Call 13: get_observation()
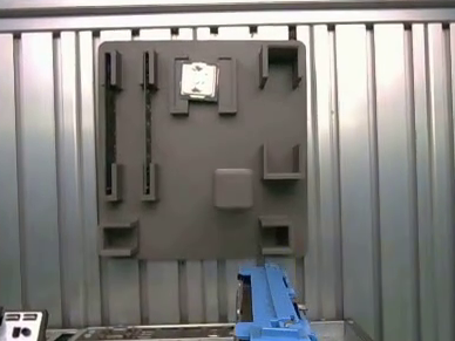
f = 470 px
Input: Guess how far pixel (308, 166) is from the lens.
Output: 46.9 cm.
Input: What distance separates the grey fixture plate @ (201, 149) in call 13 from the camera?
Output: 46.2 cm.
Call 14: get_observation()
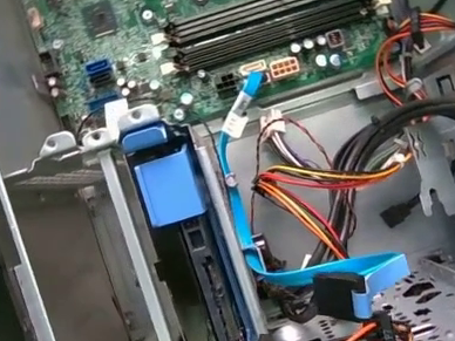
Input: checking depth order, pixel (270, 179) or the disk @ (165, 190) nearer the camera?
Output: The disk @ (165, 190).
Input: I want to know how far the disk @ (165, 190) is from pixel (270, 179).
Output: 12.2 cm.
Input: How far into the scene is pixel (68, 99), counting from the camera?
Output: 33.3 cm.
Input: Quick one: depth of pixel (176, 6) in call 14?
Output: 33.2 cm.
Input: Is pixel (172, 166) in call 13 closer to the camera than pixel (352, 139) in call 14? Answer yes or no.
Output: No.
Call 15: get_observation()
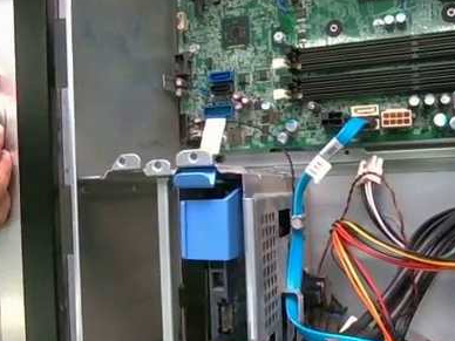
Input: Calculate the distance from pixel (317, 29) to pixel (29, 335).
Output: 26.0 cm.
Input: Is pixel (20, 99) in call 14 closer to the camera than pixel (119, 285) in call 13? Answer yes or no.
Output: Yes.
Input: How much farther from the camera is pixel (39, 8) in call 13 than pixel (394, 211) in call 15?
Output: 16.5 cm.
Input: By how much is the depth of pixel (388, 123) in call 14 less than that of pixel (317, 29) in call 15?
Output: 4.4 cm.
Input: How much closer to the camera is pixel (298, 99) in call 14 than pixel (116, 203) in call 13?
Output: 12.1 cm.
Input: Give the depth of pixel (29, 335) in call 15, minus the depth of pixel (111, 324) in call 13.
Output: -24.9 cm.
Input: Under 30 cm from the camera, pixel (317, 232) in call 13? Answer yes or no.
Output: No.
